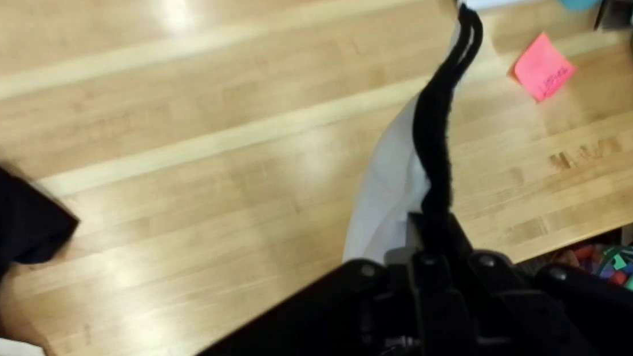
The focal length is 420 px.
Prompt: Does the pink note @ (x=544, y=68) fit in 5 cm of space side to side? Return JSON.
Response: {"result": false}

